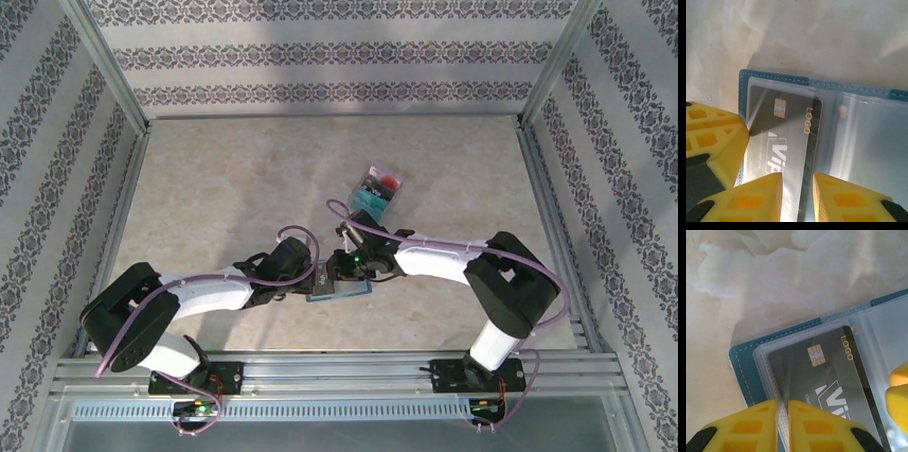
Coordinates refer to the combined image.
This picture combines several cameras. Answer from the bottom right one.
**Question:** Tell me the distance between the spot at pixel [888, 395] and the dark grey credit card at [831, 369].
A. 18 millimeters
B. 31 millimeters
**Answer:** B.

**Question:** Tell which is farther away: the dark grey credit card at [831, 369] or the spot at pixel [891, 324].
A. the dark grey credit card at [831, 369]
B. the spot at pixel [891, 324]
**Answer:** B.

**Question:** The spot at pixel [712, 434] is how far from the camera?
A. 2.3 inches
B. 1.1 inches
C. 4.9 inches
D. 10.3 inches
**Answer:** A.

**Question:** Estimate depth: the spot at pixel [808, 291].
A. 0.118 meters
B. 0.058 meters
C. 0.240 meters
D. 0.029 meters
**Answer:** A.

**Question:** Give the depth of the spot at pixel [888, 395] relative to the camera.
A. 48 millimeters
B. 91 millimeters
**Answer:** B.

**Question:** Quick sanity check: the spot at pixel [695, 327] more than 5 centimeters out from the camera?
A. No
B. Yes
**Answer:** B.

